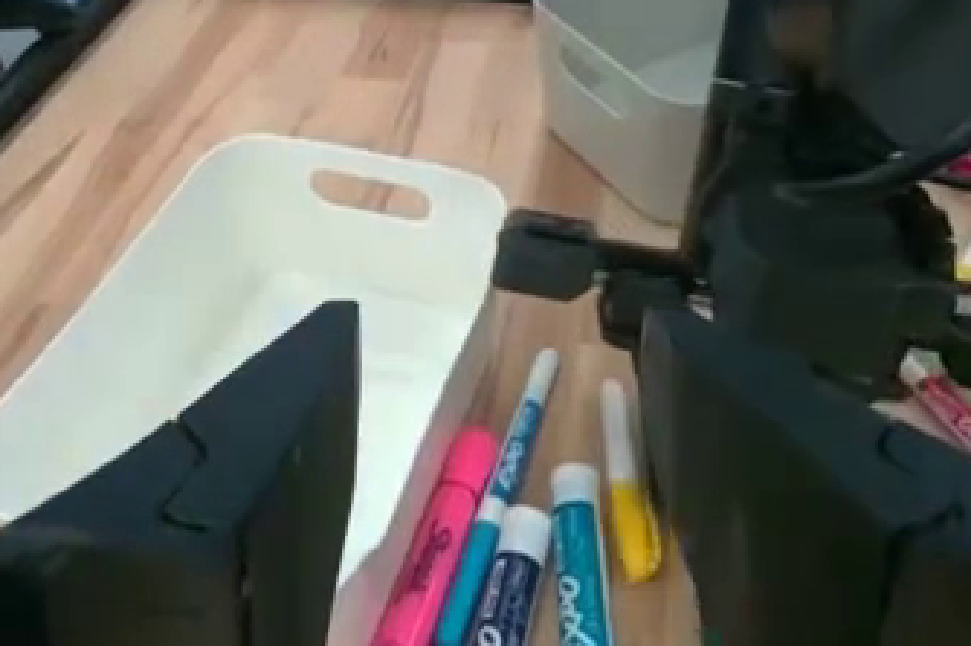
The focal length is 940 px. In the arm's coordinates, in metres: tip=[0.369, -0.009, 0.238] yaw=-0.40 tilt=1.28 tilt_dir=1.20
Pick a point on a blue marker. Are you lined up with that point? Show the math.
Blue marker: at (526, 421)
Where the gripper would land if it went straight down: below the picture
Error right in the picture ~ 0.010 m
Error up in the picture ~ 0.174 m
Picture right, in the arm's axes = (cos(yaw), sin(yaw)) = (cos(-0.40), sin(-0.40)) = (0.921, -0.389)
Picture up, in the arm's axes = (-sin(yaw), cos(yaw)) = (0.389, 0.921)
Move = error right * picture right + error up * picture up = 0.010 * (0.921, -0.389) + 0.174 * (0.389, 0.921) = (0.077, 0.156) m
New position = tip + move = (0.369, -0.009) + (0.077, 0.156) = (0.446, 0.147) m
Length of the move = sqrt(0.077**2 + 0.156**2) = 0.174 m
Lined up (within 0.02 m)? 0.174 >= 0.02, so no
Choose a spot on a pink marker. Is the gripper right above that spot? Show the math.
Pink marker: at (410, 615)
Where the gripper would land if it went straight down: below the picture
Error right in the picture ~ -0.038 m
Error up in the picture ~ 0.097 m
Picture right, in the arm's axes = (cos(yaw), sin(yaw)) = (cos(-0.40), sin(-0.40)) = (0.921, -0.389)
Picture up, in the arm's axes = (-sin(yaw), cos(yaw)) = (0.389, 0.921)
Move = error right * picture right + error up * picture up = -0.038 * (0.921, -0.389) + 0.097 * (0.389, 0.921) = (0.003, 0.104) m
New position = tip + move = (0.369, -0.009) + (0.003, 0.104) = (0.372, 0.095) m
Length of the move = sqrt(0.003**2 + 0.104**2) = 0.104 m
Lined up (within 0.02 m)? 0.104 >= 0.02, so no
